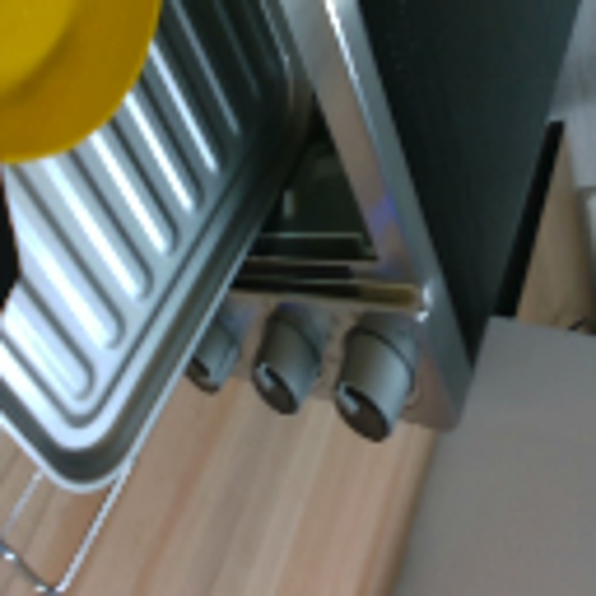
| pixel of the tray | (142, 258) |
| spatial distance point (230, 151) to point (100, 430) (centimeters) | 12 |
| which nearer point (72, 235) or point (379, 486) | point (72, 235) |
